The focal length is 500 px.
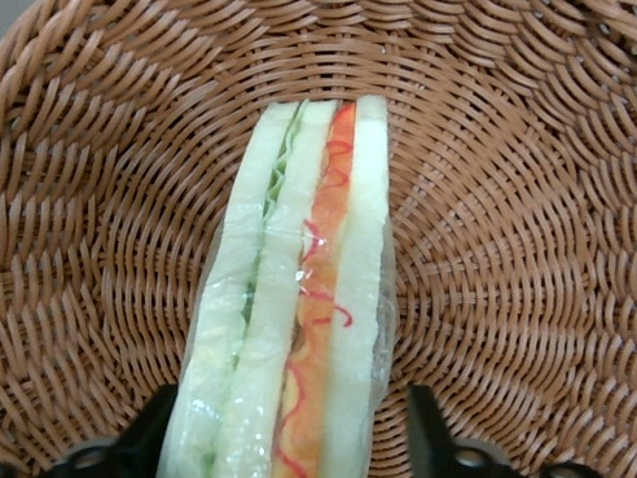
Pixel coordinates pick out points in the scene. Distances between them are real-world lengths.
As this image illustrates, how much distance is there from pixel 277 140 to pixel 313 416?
9.1 cm

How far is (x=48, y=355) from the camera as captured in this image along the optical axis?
212 mm

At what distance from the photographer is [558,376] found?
214 mm

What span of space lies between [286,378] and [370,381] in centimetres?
2.2

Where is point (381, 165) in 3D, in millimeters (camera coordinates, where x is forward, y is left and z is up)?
(159, -20, 23)

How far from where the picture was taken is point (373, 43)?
0.198 metres

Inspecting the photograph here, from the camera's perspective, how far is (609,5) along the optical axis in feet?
0.479

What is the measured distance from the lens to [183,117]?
0.686 ft

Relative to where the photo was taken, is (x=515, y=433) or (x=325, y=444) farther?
(x=515, y=433)

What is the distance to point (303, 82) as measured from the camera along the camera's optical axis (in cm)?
20.1

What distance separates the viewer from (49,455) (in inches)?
8.17

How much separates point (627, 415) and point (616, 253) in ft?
0.210

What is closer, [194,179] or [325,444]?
[325,444]

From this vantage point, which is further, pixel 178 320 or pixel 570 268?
pixel 178 320

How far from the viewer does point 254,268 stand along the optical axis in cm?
14.3

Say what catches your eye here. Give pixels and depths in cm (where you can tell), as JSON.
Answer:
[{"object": "clear-wrapped sandwich", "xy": [303, 315]}, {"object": "reddish-brown wicker basket", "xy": [566, 250], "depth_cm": 20.2}]

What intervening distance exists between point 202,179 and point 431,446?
0.465 ft

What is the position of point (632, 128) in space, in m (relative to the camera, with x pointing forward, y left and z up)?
(0.169, -0.108, 0.038)
